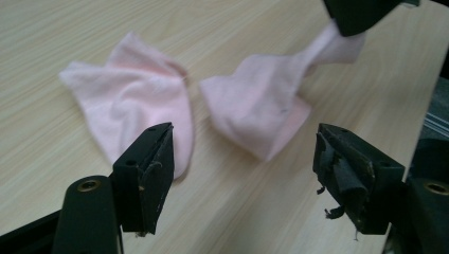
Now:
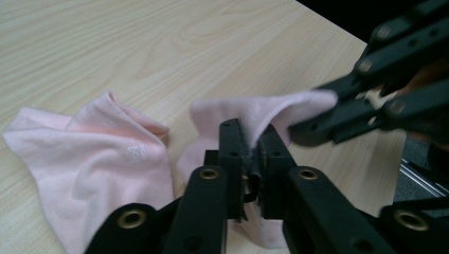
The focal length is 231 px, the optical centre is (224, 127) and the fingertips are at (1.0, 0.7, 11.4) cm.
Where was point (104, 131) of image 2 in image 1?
[131, 67]
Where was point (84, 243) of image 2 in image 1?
[120, 150]
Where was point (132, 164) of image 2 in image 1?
[155, 93]
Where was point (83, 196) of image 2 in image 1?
[117, 117]
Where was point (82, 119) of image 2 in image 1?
[113, 58]
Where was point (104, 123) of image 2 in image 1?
[130, 60]
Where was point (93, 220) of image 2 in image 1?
[126, 134]
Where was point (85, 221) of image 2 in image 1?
[120, 135]
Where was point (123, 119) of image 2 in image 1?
[144, 53]
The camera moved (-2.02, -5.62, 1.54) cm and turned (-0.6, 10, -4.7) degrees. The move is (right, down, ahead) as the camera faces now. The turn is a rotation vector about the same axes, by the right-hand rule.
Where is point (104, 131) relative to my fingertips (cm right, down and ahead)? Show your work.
Match in image 1: (131, 67)
Lens distortion: small
Corrected for the turn = (131, 67) rotated by (0.6, -10, 4.7) degrees = (86, 49)
Parallax in y = 49 - 131 = -82 px
Pixels from centre = 49 - 127 = -78 px
Depth = (focal length · move down - pixels from centre · move ahead) / parallax = (231 · (-5.62) - (-78) · 1.54) / (-82) = (-1298.22 - (-120.12)) / (-82) = -1178.1 / (-82) = 14.4 cm
Right of the camera = (x - centre x) · depth / focal length = (104 - 224) · 14.4 / 231 = -7.5 cm
Down from the camera = (y - centre y) · depth / focal length = (131 - 127) · 14.4 / 231 = 0.2 cm
From the fingertips = (right, down, depth) - fingertips = (-7.5, 0.2, 14.4) - (1.0, 0.7, 11.4) = (-8.5, -0.5, 3.0) cm
Is that point where the fingertips would close? no
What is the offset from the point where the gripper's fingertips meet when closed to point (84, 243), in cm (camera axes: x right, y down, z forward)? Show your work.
Match in image 1: (120, 150)
Lens distortion: small
Corrected for the turn = (120, 150) rotated by (0.6, -10, 4.7) degrees = (65, 139)
Parallax in y = 139 - 243 = -104 px
Pixels from centre = 139 - 127 = 12 px
Depth = (focal length · move down - pixels from centre · move ahead) / parallax = (231 · (-5.62) - 12 · 1.54) / (-104) = (-1298.22 - 18.48) / (-104) = -1316.7 / (-104) = 12.7 cm
Right of the camera ≈ -7.8 cm
Down from the camera ≈ 6.5 cm
From the fingertips = (right, down, depth) - fingertips = (-7.8, 6.5, 12.7) - (1.0, 0.7, 11.4) = (-8.8, 5.8, 1.3) cm
Is that point where the fingertips would close? no
